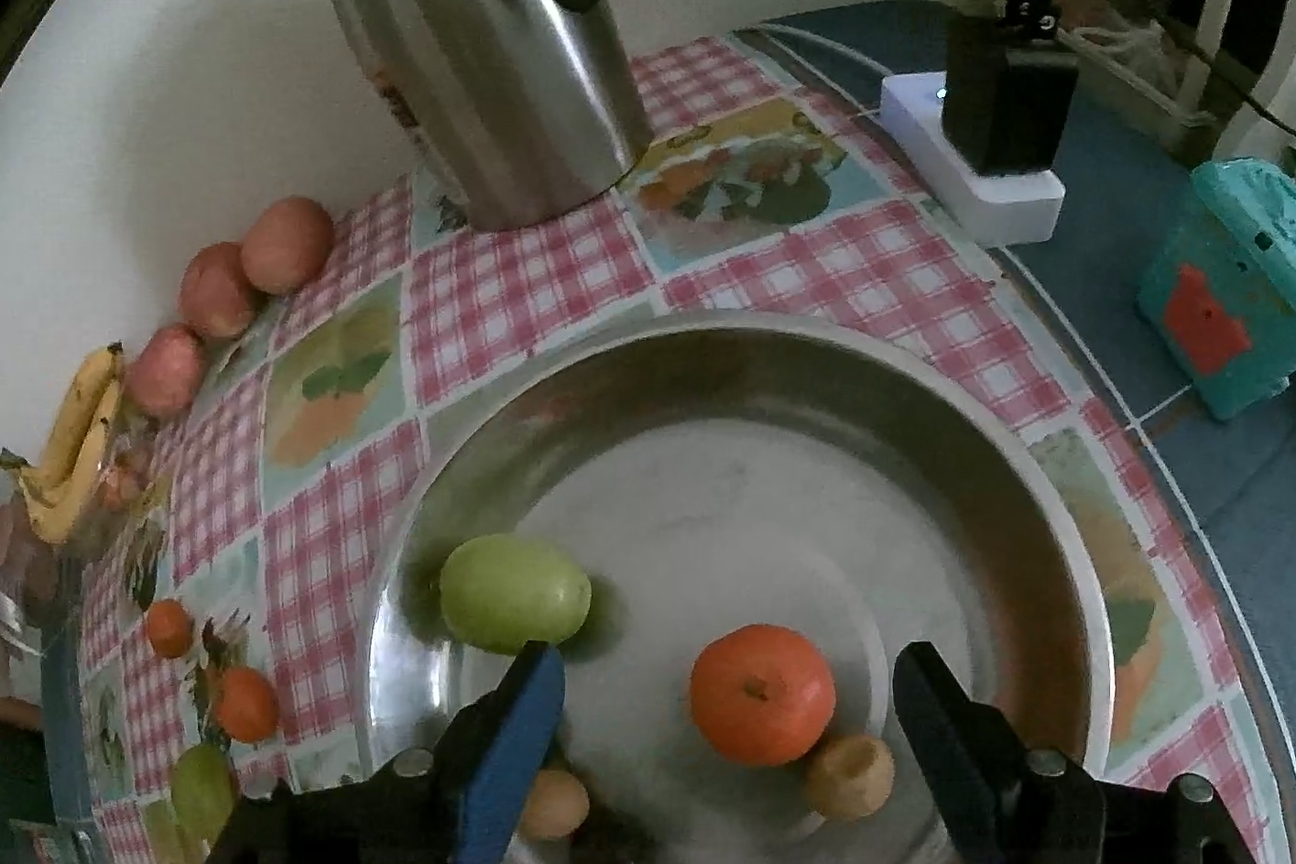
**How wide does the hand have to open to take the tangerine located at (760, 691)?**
Best guess: 38 mm.

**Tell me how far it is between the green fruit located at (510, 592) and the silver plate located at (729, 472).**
82 mm

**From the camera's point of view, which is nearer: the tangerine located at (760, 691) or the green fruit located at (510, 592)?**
The tangerine is nearer the lens.

